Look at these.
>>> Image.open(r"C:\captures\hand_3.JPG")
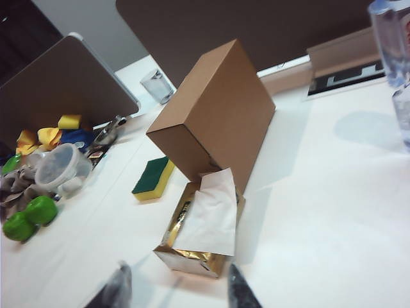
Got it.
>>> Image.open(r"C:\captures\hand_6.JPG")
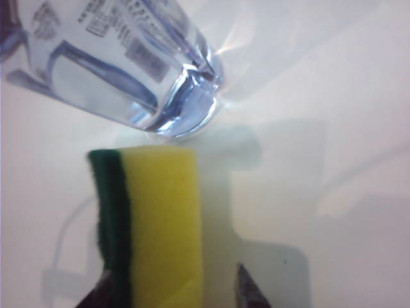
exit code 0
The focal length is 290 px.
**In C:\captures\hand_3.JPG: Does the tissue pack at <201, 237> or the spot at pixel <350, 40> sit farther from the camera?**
spot at pixel <350, 40>

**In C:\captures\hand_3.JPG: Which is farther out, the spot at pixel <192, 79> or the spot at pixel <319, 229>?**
spot at pixel <192, 79>

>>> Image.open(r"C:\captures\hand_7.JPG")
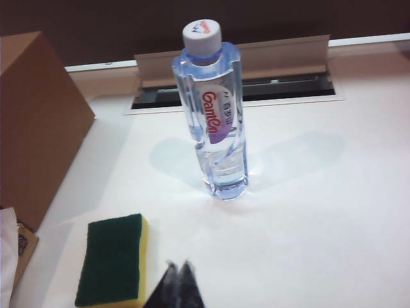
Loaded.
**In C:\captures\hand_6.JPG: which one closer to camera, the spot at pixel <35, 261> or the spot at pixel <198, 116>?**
spot at pixel <198, 116>

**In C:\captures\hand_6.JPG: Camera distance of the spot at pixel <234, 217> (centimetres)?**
14.9

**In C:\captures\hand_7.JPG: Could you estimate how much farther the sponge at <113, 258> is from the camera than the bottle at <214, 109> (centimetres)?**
7.1

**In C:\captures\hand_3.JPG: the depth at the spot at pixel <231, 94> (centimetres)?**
50.8

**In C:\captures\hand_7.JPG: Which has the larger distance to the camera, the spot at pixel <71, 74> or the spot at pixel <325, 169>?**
spot at pixel <71, 74>

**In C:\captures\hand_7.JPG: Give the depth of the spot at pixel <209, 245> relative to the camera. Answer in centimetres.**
36.4

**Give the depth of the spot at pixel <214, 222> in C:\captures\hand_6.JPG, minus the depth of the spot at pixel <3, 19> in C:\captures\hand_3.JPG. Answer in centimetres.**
-299.0

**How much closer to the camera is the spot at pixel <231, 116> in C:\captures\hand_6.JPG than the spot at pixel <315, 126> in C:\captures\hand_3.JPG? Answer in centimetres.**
37.0

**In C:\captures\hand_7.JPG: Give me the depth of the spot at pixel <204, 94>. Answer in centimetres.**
25.8

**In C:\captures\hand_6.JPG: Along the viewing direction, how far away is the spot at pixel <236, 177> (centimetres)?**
15.2

